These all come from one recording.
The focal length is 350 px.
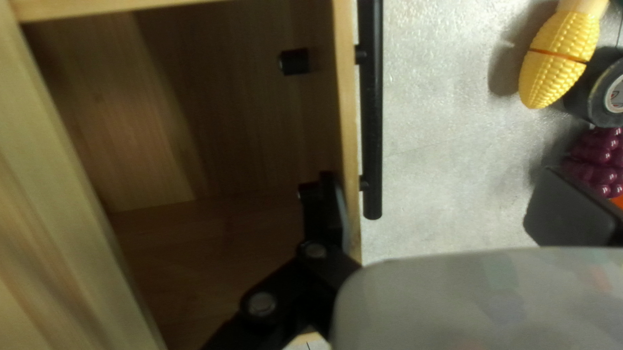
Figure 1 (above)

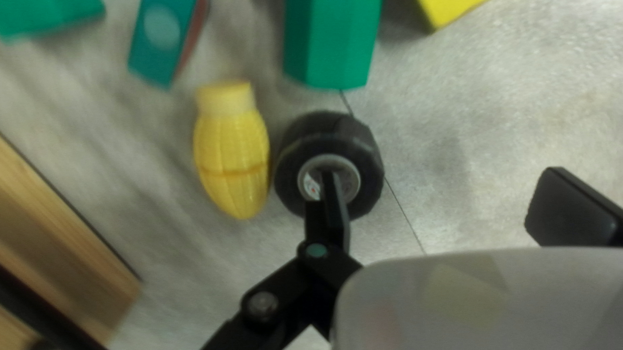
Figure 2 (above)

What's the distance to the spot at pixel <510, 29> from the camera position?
~0.154 m
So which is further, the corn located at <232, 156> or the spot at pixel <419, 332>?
the corn located at <232, 156>
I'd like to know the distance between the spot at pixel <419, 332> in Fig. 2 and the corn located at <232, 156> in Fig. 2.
~0.120 m
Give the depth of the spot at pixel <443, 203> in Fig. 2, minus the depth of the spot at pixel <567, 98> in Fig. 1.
-0.066 m
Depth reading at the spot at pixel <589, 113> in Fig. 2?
~0.174 m
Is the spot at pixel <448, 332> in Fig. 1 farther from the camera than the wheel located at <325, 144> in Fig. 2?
no
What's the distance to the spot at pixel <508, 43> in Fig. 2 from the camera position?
~0.158 m
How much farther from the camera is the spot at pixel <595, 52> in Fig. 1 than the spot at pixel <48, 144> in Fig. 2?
0.055 m
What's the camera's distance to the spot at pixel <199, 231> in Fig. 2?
~0.241 m
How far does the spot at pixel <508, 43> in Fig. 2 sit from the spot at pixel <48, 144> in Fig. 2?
~0.255 m
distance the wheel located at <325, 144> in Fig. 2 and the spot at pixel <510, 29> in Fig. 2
~0.096 m
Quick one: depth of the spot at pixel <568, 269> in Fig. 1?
~0.077 m
